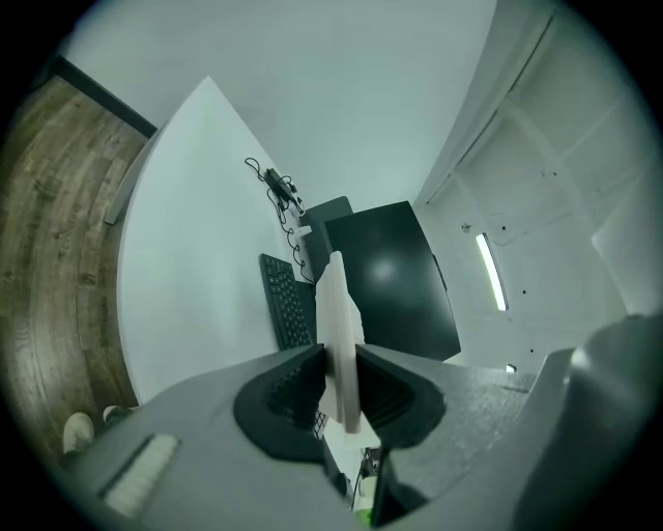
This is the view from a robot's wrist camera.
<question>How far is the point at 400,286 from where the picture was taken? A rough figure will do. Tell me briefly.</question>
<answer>Roughly 422 millimetres.</answer>
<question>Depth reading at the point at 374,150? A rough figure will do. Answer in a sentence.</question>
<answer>It's 1291 millimetres away.</answer>
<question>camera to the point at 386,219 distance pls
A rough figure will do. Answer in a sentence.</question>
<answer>The camera is 469 millimetres from the point at 386,219.</answer>
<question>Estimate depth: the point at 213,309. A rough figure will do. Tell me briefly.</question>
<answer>About 163 millimetres from the camera.</answer>
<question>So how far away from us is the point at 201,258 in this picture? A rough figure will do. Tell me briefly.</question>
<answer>About 165 millimetres from the camera.</answer>
